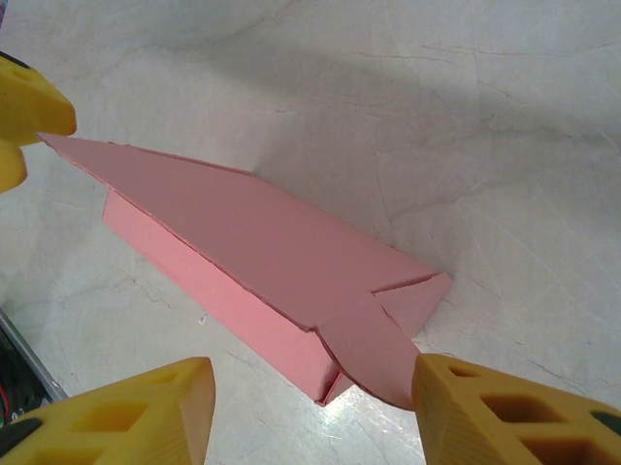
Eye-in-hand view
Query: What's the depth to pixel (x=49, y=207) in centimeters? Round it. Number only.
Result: 42
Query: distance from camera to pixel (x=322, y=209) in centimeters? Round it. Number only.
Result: 25
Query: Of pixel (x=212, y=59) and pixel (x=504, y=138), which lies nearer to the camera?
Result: pixel (x=504, y=138)
